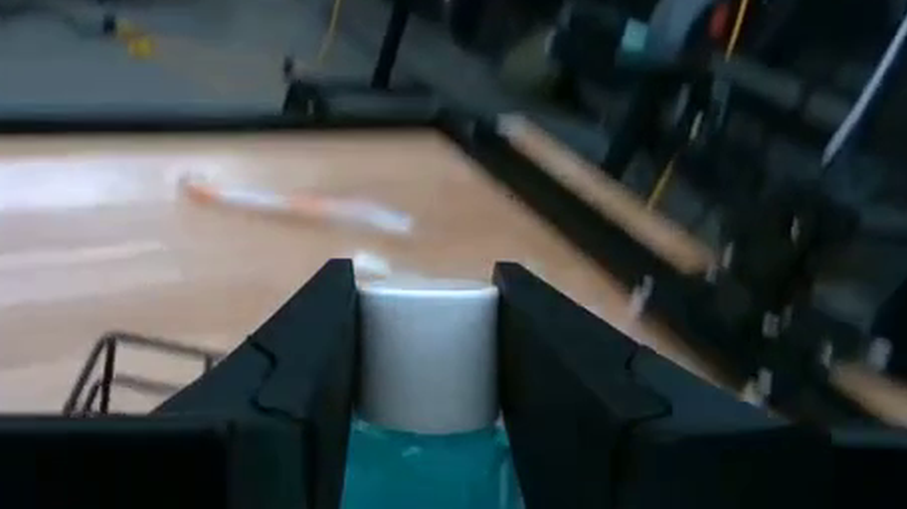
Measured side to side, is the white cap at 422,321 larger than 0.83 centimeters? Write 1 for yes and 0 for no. 1
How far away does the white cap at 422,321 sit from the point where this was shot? 8.9 centimeters.
